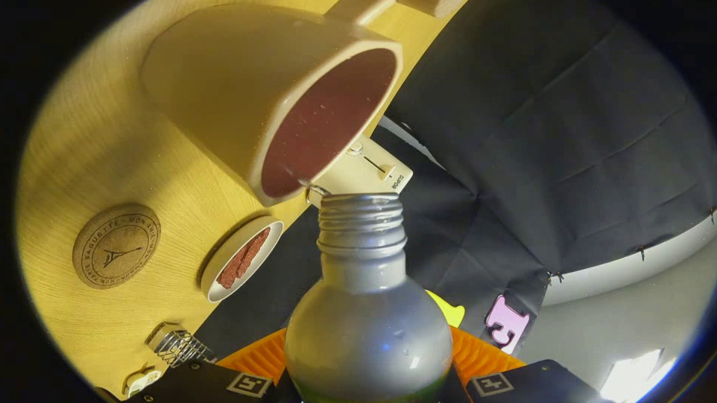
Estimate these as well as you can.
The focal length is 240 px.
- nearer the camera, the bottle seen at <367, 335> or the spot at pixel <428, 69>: the bottle seen at <367, 335>
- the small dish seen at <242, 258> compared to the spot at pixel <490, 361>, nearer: the spot at pixel <490, 361>
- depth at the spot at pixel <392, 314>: 0.07 metres
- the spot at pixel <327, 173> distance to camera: 0.43 metres
